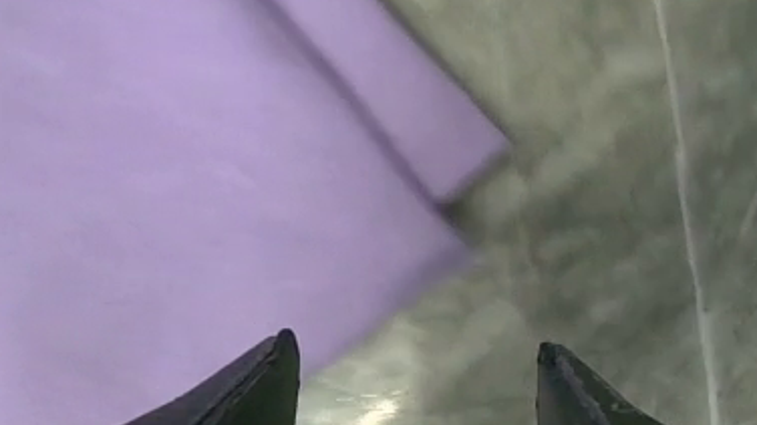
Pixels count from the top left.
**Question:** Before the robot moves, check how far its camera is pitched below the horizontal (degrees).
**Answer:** 77

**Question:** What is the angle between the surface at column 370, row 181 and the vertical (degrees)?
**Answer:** 72

